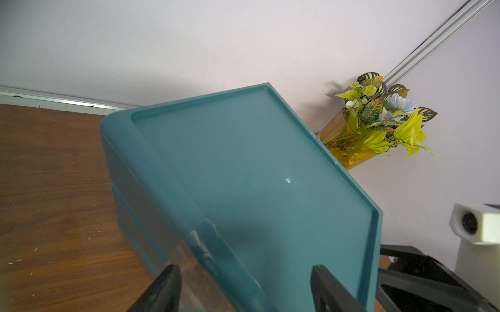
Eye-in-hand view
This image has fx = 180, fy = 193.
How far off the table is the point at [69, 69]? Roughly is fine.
Approx. 5 cm.

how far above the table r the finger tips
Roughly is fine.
Approx. 23 cm.

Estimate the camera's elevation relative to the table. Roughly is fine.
Approx. 32 cm.

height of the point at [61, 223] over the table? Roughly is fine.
Approx. 0 cm.

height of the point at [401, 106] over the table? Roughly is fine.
Approx. 27 cm.

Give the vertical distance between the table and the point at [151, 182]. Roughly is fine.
Approx. 22 cm.

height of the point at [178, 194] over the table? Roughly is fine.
Approx. 22 cm.

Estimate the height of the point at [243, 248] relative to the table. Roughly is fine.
Approx. 21 cm.

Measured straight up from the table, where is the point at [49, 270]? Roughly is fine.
Approx. 0 cm.

